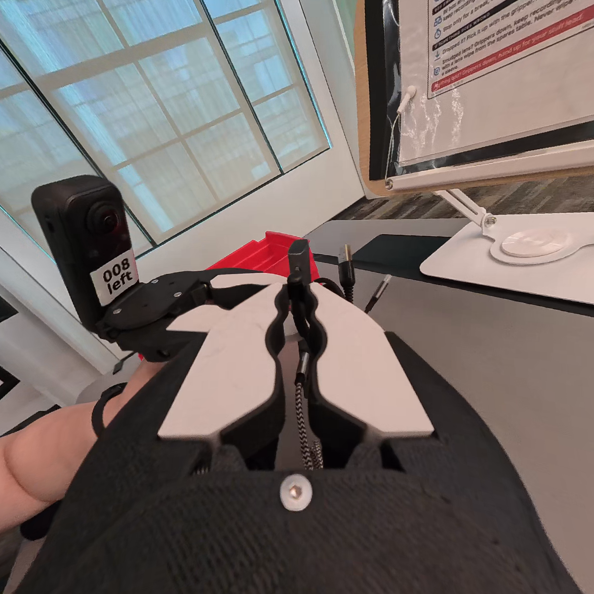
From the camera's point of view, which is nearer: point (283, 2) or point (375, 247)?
Point (375, 247).
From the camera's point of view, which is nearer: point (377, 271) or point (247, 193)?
Point (377, 271).
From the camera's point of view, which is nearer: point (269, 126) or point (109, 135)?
Point (109, 135).
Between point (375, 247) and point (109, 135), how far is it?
279 centimetres.
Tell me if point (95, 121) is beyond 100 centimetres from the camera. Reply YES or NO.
YES.
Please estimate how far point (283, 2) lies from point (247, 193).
180 centimetres.
